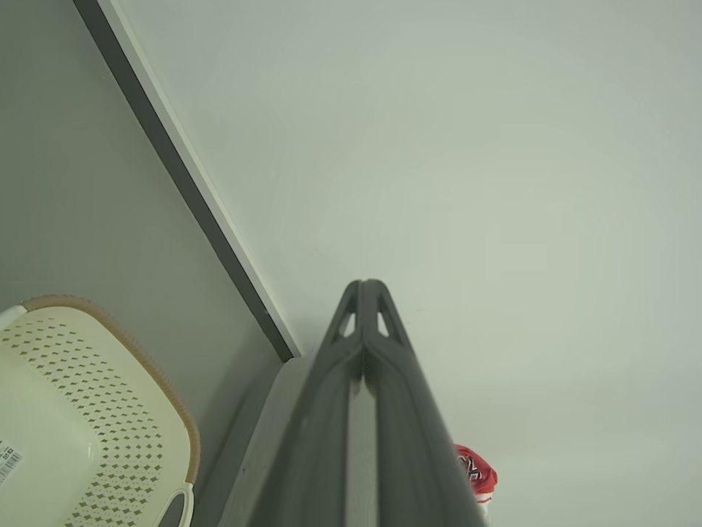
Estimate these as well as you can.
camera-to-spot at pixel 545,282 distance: 26.7 inches.
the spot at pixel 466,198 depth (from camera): 24.2 inches.
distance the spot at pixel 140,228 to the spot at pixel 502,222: 24.7 inches.
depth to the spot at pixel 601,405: 32.8 inches.
